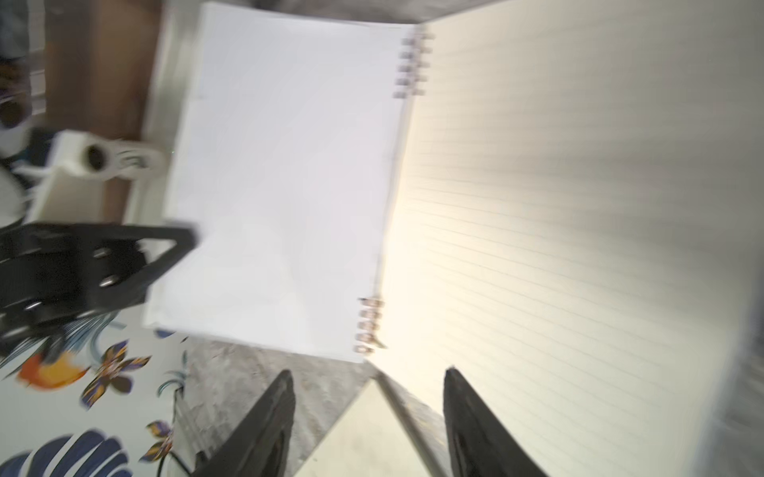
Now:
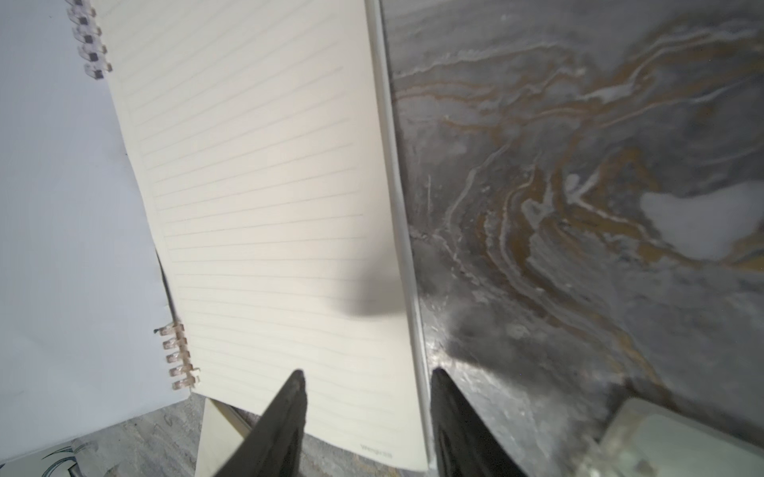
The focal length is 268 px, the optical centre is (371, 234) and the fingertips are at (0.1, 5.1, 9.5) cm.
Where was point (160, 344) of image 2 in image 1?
[359, 310]
